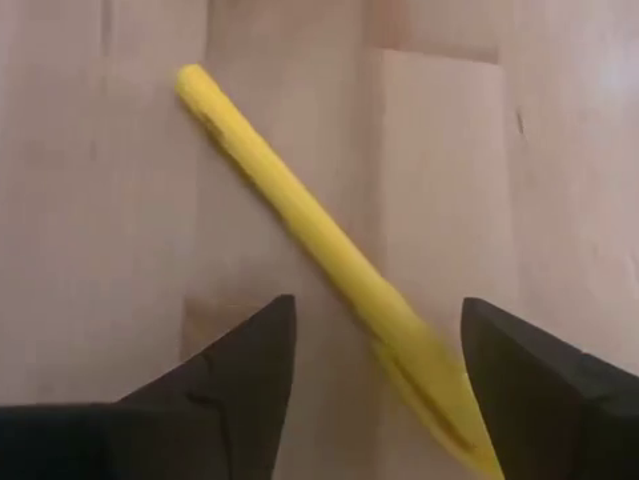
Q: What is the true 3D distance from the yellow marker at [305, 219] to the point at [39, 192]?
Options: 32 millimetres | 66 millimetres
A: 66 millimetres
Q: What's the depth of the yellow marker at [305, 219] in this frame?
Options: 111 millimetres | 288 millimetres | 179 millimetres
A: 111 millimetres
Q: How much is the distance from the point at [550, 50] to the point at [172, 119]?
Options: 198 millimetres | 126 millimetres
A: 126 millimetres
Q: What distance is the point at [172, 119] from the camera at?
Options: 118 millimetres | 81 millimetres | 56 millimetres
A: 118 millimetres
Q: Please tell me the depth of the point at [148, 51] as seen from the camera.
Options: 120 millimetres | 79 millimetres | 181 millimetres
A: 120 millimetres
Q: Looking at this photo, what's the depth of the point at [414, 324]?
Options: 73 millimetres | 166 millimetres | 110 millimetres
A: 110 millimetres
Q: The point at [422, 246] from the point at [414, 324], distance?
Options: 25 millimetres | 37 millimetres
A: 25 millimetres
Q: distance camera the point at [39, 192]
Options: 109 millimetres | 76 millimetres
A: 109 millimetres
